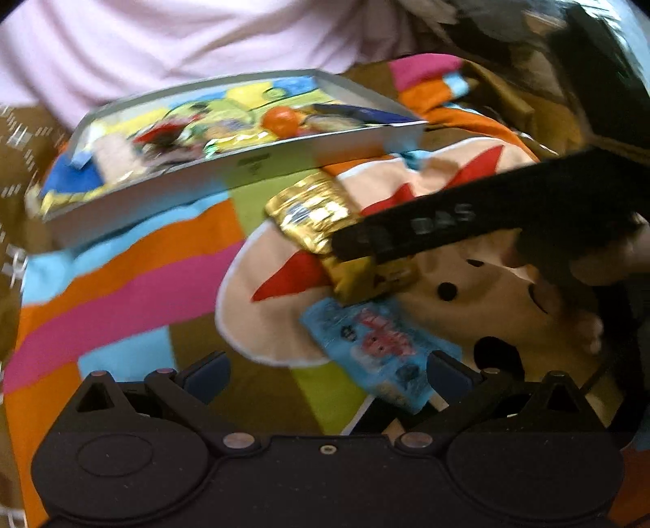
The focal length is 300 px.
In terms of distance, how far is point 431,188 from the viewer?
0.882ft

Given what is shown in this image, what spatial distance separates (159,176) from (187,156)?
0.028 m

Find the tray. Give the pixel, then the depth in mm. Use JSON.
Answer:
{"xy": [243, 166], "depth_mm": 204}

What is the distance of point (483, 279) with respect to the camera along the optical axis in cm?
18.8

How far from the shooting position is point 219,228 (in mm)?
196

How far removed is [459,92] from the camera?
0.295m

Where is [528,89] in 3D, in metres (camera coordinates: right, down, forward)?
(0.317, -0.302, 0.332)

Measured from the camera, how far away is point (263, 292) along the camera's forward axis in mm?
184

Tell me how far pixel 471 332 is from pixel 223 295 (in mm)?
153

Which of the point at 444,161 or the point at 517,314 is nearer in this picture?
the point at 517,314

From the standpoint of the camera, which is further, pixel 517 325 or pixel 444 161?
pixel 444 161

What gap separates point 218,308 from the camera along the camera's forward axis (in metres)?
0.169

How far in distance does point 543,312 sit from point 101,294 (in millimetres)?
280

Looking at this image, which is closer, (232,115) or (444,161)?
(444,161)

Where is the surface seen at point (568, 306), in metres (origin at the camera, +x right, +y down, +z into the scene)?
(0.120, 0.013, 0.117)

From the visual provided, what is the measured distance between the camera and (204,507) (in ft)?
0.127

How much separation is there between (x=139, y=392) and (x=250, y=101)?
383 mm

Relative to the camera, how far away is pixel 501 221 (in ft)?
0.305

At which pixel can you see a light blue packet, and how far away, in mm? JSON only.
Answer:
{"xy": [374, 349], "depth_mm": 168}

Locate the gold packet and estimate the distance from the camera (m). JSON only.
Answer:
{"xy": [313, 211], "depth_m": 0.201}
